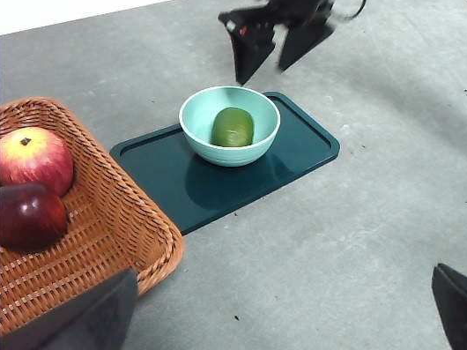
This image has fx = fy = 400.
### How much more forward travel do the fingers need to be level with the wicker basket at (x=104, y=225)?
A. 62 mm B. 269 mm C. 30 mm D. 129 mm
B

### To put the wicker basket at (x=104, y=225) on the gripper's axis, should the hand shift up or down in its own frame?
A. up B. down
B

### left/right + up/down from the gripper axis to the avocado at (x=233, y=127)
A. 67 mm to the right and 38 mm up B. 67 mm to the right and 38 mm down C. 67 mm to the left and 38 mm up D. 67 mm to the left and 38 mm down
D

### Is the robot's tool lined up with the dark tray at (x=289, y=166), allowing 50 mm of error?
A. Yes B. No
B

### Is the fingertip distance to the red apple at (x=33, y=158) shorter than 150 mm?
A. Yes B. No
B

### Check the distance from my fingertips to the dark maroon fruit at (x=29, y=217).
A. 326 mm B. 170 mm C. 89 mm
A

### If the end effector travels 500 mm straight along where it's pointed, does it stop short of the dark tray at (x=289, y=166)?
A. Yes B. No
B

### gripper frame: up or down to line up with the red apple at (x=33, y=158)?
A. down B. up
A

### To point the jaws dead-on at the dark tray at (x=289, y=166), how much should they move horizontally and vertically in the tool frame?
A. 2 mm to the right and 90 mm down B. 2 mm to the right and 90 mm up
A

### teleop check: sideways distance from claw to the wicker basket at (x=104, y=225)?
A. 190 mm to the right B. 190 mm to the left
B

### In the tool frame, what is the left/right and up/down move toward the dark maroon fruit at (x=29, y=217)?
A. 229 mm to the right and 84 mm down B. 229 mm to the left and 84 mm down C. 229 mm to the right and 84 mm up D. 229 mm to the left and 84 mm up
B

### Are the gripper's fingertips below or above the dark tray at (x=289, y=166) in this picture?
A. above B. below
B

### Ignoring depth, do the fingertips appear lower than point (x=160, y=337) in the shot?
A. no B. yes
A

